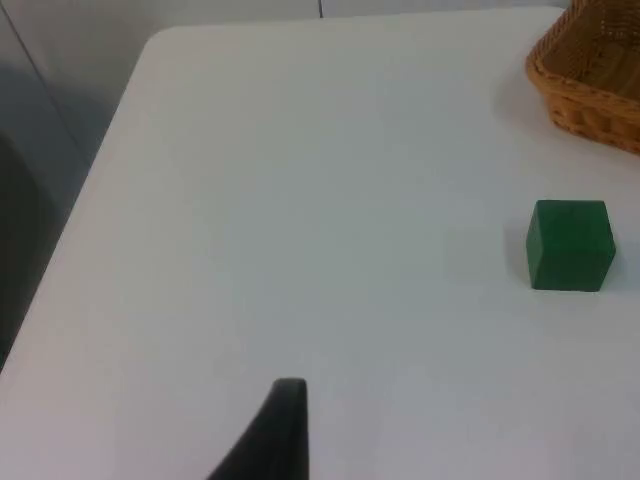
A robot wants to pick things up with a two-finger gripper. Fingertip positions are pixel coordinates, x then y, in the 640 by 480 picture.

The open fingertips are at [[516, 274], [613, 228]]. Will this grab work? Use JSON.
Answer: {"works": true}

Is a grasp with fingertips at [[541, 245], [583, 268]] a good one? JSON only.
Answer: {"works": false, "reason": "too_narrow"}

